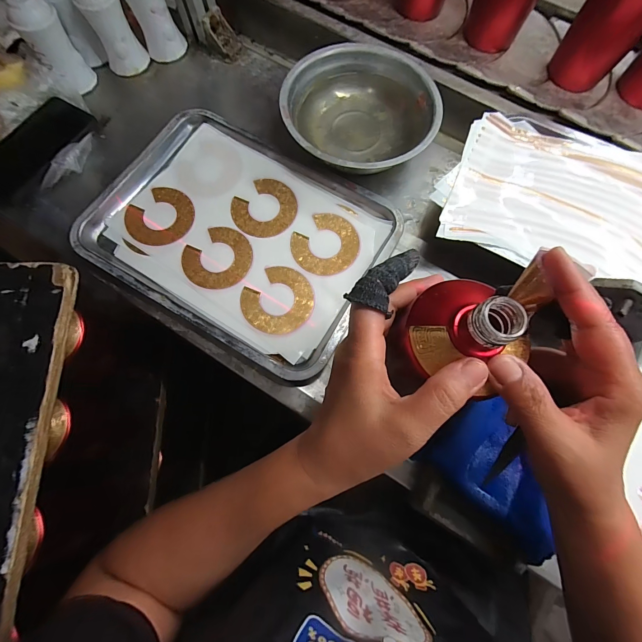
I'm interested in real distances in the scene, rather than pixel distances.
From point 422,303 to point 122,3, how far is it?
0.59 meters

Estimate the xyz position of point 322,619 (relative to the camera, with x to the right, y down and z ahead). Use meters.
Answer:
(0.001, 0.190, 0.205)

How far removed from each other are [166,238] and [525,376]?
1.317 feet

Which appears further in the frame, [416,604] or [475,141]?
[475,141]

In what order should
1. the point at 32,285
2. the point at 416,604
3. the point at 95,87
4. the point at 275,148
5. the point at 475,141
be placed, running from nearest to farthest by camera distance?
the point at 416,604 < the point at 32,285 < the point at 475,141 < the point at 275,148 < the point at 95,87

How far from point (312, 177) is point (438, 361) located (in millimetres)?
324

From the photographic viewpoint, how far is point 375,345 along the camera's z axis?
195 mm

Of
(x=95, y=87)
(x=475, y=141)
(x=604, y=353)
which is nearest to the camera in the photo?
(x=604, y=353)

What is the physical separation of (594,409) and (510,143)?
35.0 cm

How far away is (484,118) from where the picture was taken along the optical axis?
0.39m

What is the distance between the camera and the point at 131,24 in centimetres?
46.3

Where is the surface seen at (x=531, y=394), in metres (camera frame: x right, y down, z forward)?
(0.114, 0.040, 0.174)

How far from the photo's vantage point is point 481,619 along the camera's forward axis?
318 mm

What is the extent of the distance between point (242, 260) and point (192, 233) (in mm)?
75

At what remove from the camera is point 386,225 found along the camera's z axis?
15.83 inches

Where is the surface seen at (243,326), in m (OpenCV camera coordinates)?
(-0.087, 0.006, 0.361)

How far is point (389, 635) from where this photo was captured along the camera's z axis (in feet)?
0.69

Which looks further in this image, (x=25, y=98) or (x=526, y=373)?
(x=25, y=98)

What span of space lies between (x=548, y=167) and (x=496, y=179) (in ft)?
0.23

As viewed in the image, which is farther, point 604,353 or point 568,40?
point 568,40

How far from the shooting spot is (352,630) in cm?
20.7

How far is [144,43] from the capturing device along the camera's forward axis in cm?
48.7

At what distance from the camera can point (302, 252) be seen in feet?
1.31
